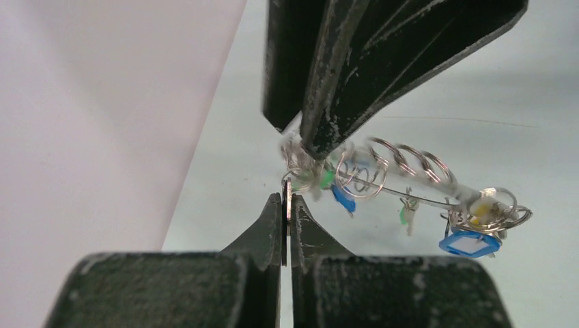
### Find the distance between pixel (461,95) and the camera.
37.0 centimeters

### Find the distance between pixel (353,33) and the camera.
7.8 centimeters

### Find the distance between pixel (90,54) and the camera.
51.5 centimeters

